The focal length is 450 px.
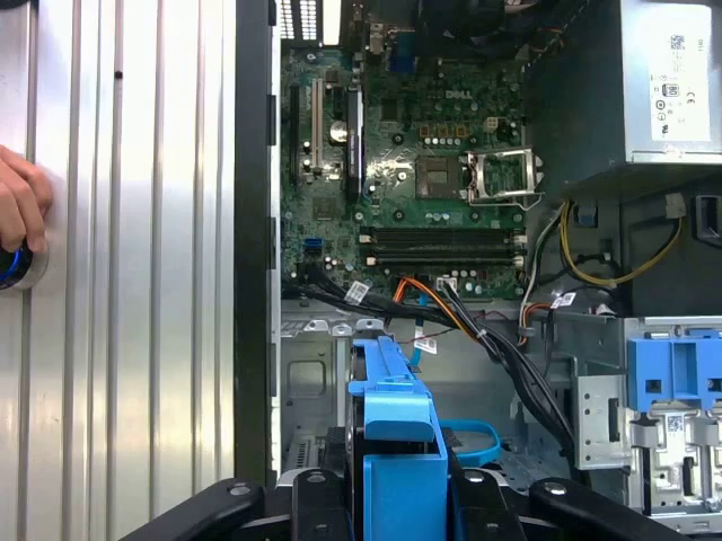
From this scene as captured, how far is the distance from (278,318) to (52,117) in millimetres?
347

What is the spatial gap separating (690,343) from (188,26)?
512 millimetres

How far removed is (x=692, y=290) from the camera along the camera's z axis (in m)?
0.35

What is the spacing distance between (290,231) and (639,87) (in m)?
0.29

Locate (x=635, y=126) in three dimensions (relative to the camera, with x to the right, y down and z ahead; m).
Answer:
(0.189, -0.103, 0.302)

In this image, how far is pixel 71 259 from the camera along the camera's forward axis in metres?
0.42

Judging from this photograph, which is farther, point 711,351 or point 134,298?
point 134,298

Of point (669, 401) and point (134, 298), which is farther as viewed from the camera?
point (134, 298)

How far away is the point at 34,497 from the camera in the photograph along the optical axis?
0.41 m

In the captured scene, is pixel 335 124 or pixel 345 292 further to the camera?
pixel 335 124

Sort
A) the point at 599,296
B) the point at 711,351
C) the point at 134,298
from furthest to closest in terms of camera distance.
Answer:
the point at 134,298
the point at 599,296
the point at 711,351

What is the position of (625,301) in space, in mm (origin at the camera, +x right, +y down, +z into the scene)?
(264, 24, 440)

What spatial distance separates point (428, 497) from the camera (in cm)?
11.4

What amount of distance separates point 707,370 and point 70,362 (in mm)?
516

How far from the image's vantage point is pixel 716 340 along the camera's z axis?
287mm

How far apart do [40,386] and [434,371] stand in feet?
1.24

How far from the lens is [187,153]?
17.22 inches

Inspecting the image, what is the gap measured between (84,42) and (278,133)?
0.31 m

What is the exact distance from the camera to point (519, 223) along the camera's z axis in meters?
0.44

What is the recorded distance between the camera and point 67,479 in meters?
0.41

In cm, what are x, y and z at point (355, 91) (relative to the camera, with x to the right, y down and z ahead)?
(-0.3, -15.1, 36.2)

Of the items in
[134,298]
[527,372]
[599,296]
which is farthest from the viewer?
[134,298]

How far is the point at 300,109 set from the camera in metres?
0.42
